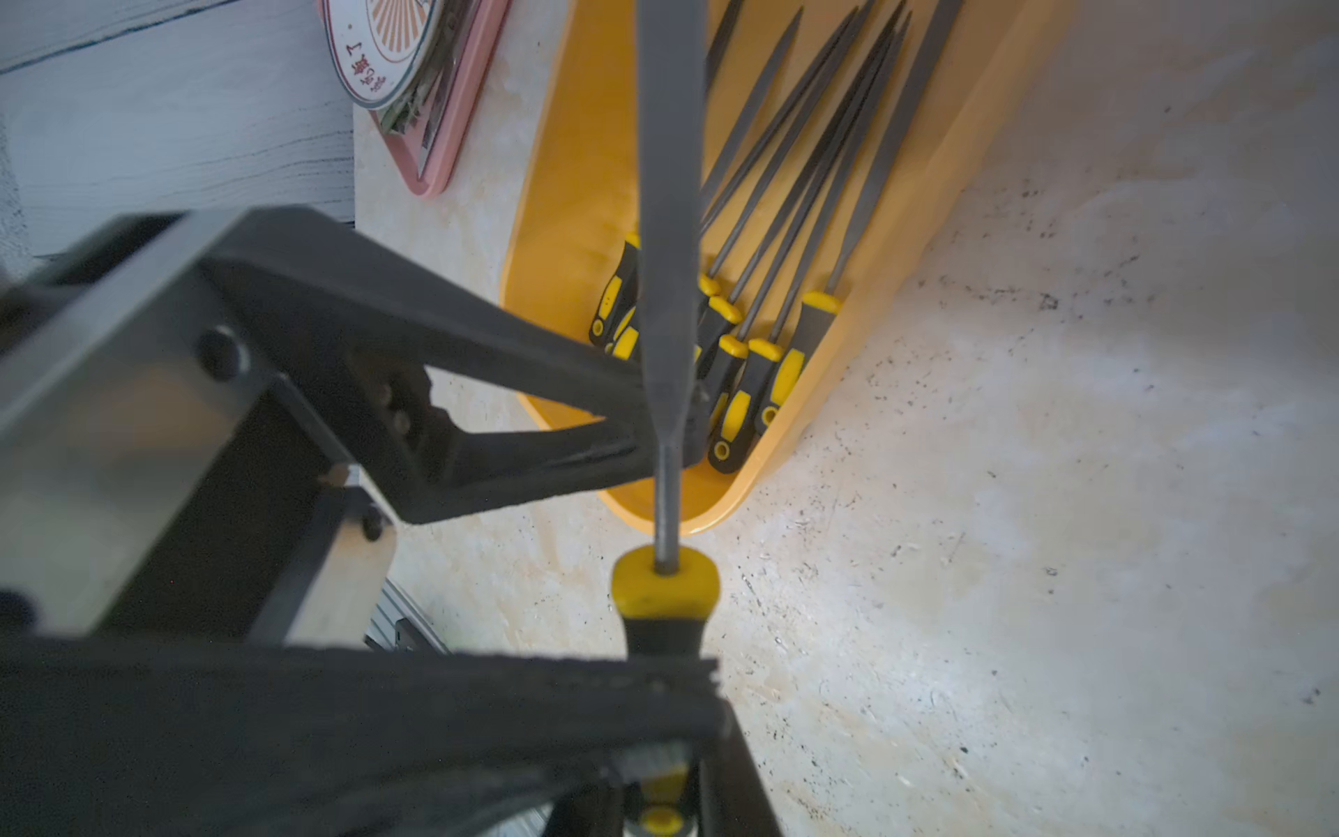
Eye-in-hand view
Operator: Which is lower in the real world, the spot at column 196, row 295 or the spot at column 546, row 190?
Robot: spot at column 546, row 190
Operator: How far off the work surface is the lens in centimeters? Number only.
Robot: 20.4
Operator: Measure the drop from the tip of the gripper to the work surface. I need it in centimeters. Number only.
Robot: 13.7
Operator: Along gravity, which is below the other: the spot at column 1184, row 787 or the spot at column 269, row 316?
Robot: spot at column 1184, row 787
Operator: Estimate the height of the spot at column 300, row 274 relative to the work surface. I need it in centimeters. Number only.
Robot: 18.5
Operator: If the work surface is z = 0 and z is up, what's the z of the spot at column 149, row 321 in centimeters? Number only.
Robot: 19.9
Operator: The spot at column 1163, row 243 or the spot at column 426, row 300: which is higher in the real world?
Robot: spot at column 426, row 300
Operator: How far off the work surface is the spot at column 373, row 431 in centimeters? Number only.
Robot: 17.3
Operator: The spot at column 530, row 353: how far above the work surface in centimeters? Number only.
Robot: 16.0
